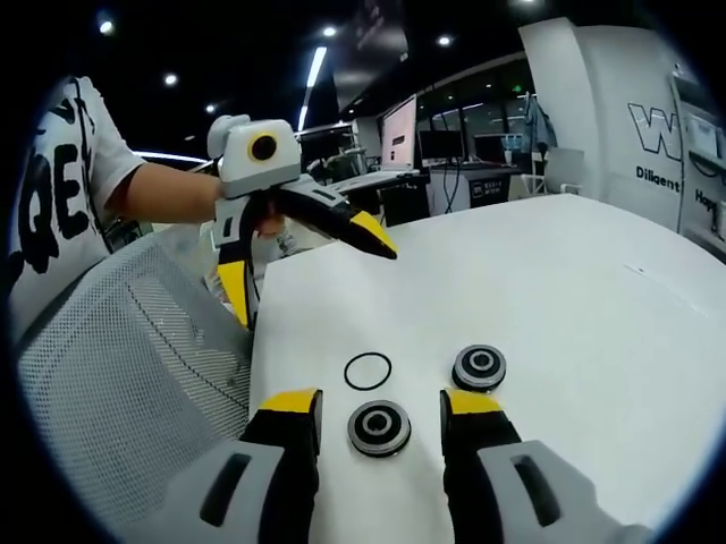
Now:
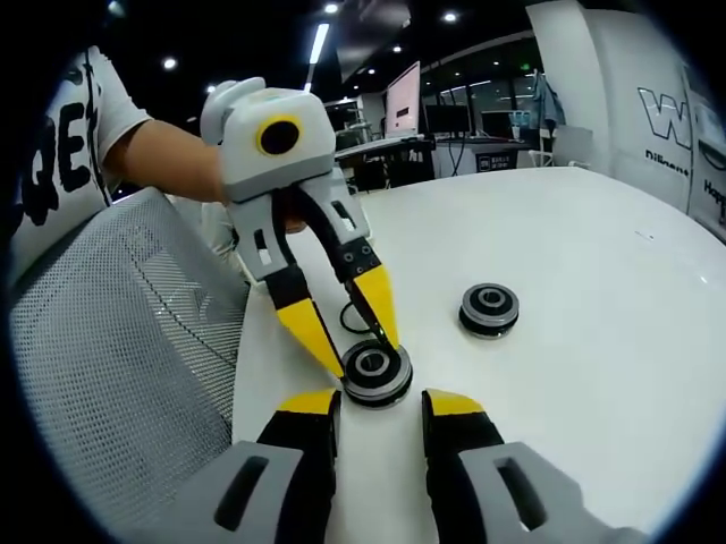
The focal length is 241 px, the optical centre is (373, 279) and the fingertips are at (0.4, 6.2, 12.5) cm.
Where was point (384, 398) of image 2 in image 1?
[387, 452]
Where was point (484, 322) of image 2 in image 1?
[474, 383]
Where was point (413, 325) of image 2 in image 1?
[409, 376]
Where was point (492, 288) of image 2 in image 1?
[482, 350]
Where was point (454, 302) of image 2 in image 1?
[447, 359]
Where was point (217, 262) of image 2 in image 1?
[220, 308]
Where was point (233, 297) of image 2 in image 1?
[239, 345]
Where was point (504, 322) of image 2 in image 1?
[492, 382]
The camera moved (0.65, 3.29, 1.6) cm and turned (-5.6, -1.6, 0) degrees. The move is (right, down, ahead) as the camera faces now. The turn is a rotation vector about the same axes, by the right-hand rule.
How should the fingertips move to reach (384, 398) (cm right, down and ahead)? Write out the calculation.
In image 1: (387, 452)
Lens distortion: too large to triangulate
Depth ≈ 11.5 cm
Right of the camera ≈ 0.6 cm
Down from the camera ≈ 6.2 cm
From the fingertips = (right, down, depth) - fingertips = (0.6, 6.2, 11.5) - (0.4, 6.2, 12.5) = (0.2, 0.0, -1.0) cm
Is that point where the fingertips would close? yes
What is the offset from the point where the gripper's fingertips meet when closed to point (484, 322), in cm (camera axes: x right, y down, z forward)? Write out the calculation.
In image 1: (474, 383)
Lens distortion: too large to triangulate
Depth ≈ 14.1 cm
Right of the camera ≈ 7.1 cm
Down from the camera ≈ 2.8 cm
From the fingertips = (right, down, depth) - fingertips = (7.1, 2.8, 14.1) - (0.4, 6.2, 12.5) = (6.7, -3.4, 1.6) cm
Is that point where the fingertips would close? no
